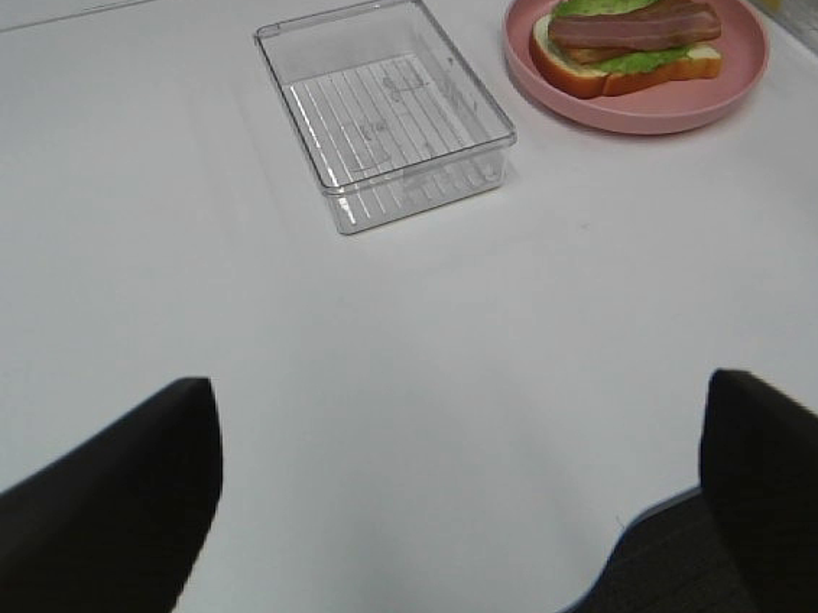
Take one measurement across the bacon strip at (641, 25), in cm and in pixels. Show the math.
Actual size ≈ 13.3 cm
Edge pixels: (557, 43), (713, 10)
Size in pixels = √((713 - 557)² + (43 - 10)²) = 159 px
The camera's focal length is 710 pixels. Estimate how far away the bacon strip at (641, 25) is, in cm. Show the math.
Depth = focal length · actual size / size in pixels = 710 · 13.3 / 159 = 59.4 cm
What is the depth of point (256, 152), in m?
0.523
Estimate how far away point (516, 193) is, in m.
0.498
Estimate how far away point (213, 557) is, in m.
0.339
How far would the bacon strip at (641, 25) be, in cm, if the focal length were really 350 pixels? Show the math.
Depth = focal length · actual size / size in pixels = 350 · 13.3 / 159 = 29.3 cm
